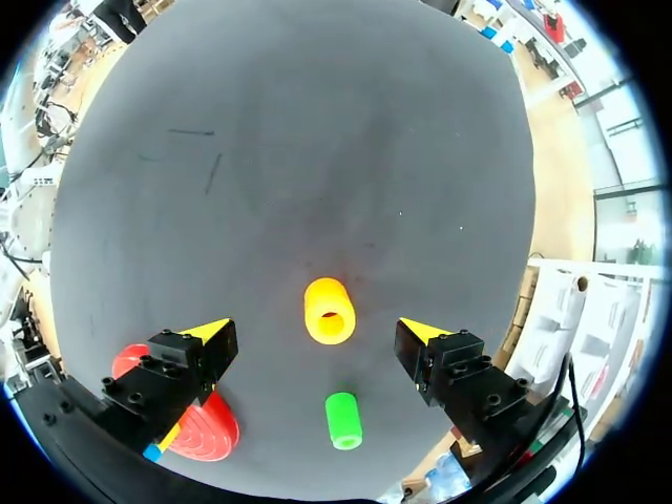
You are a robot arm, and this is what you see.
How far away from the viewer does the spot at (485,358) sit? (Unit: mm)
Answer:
The depth is 60 mm.
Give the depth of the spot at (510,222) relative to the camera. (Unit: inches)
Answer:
It's about 6.5 in away.
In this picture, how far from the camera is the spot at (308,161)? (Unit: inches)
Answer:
Depth: 6.3 in.
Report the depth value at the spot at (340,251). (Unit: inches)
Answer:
It's 6.4 in away.
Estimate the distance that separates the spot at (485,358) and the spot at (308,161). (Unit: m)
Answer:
Looks like 0.165 m.
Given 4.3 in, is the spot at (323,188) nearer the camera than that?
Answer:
no
